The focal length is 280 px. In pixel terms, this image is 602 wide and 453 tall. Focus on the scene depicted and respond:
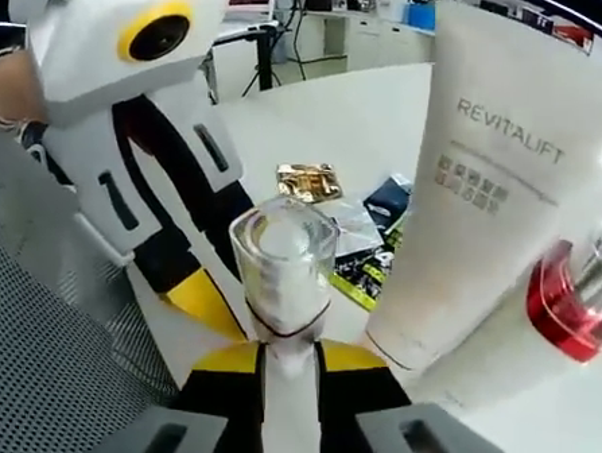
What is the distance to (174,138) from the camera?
4.56 inches

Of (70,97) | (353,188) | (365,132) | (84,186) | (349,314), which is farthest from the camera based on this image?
(365,132)

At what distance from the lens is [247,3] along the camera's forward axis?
17.33 inches

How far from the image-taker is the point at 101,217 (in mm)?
90

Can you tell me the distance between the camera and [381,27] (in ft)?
6.98

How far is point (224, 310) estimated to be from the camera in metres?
0.12

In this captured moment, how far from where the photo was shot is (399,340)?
0.396 feet

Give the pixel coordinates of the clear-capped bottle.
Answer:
(283, 263)

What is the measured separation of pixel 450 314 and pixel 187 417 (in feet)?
0.30

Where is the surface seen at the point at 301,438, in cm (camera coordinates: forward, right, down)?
(13.2, 0.1, 12.4)

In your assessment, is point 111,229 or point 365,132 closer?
point 111,229

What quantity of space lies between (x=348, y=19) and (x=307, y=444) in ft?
10.66

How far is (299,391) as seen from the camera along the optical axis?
15.3 cm

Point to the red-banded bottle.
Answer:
(591, 290)

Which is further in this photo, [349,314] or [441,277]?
[349,314]

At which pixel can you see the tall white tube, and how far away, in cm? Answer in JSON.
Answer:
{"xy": [484, 189], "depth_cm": 6.5}

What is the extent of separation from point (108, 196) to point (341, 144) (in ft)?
1.00

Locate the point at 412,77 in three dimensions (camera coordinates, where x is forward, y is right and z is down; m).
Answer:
(0.615, 0.290, -0.377)

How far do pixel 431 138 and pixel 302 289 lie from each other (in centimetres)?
6.1

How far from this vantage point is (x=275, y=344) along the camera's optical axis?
116 millimetres
